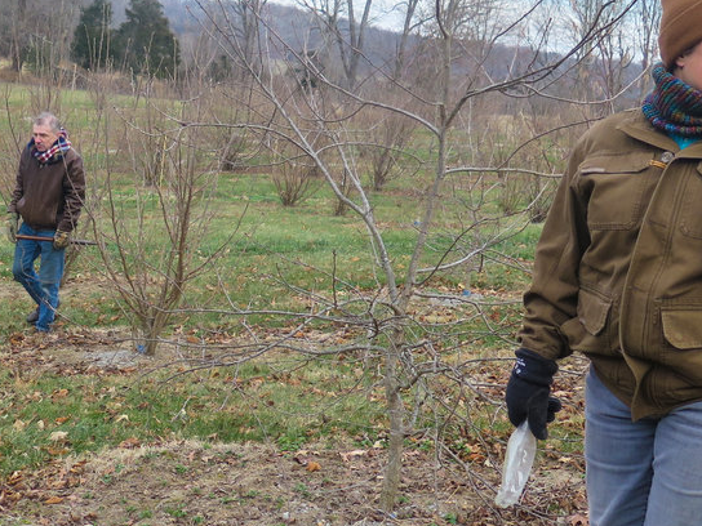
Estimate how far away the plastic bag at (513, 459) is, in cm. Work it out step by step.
Endpoints: (526, 421), (505, 507)
Real size ≈ 26.7 cm
Size in pixels = √((526 - 505)² + (507 - 421)²) = 89 px
Focal length ≈ 920 px
Depth = focal length · real size / size in pixels = 920 · 26.7 / 89 = 276.0 cm
